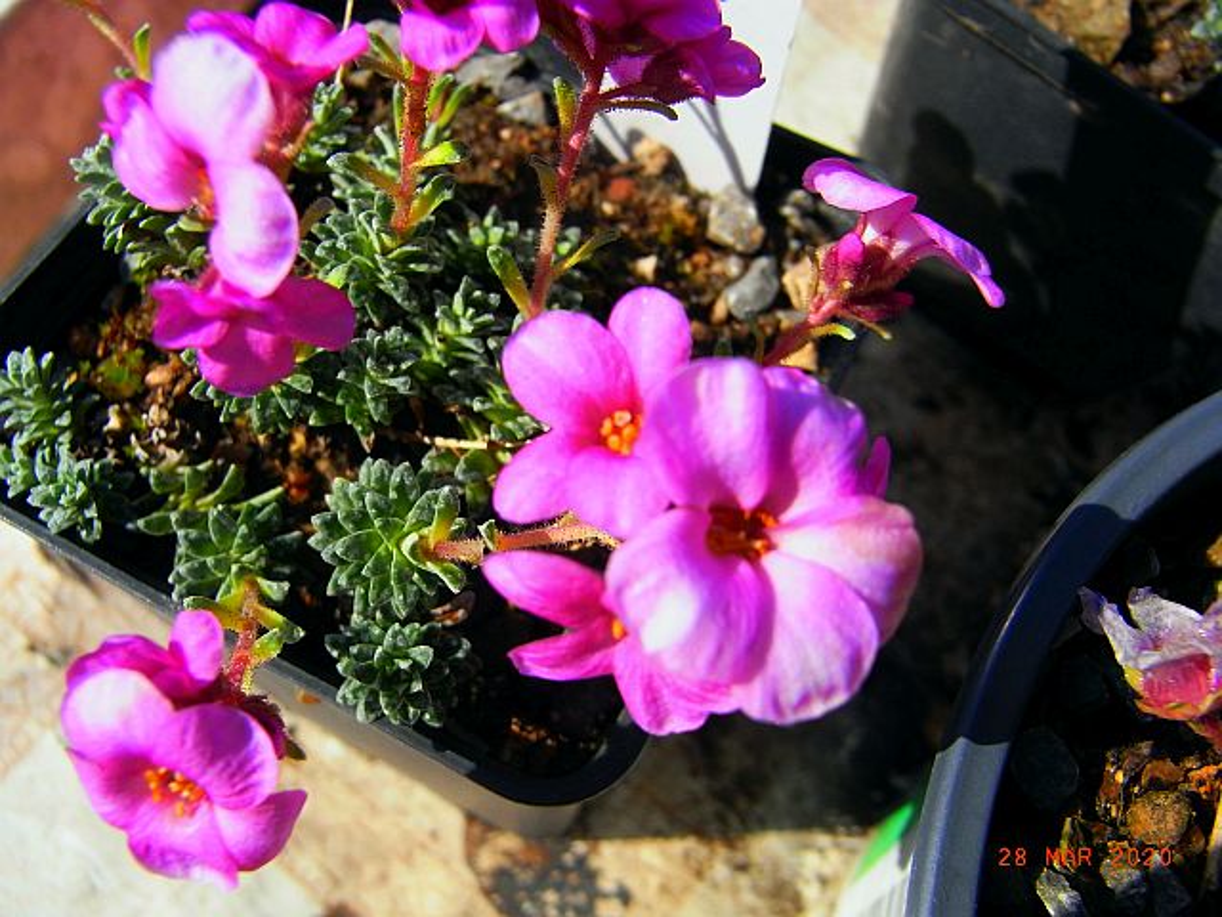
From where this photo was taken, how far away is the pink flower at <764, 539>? 12.9 centimeters
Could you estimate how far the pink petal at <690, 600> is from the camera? 12.0 centimeters
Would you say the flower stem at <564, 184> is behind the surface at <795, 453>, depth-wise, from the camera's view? Yep
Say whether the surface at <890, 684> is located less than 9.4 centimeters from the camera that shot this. Nope
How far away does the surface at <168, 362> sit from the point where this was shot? 18.1 centimeters
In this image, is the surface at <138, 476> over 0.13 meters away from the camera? Yep
